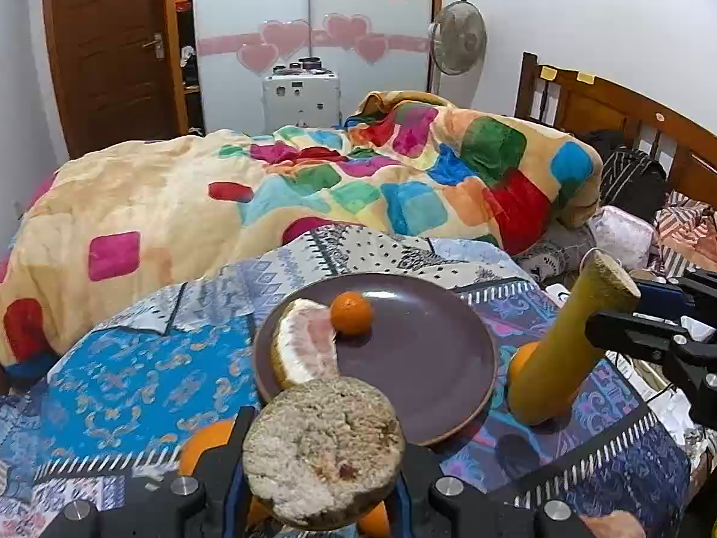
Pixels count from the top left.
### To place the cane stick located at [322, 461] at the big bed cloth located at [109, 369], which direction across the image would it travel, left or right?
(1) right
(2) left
(2)

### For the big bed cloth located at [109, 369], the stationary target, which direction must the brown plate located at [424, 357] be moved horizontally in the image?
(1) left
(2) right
(1)

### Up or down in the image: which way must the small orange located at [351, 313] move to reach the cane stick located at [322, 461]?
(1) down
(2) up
(1)

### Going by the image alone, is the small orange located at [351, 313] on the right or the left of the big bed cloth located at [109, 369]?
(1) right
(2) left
(1)

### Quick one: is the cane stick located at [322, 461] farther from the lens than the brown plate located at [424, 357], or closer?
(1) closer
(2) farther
(1)

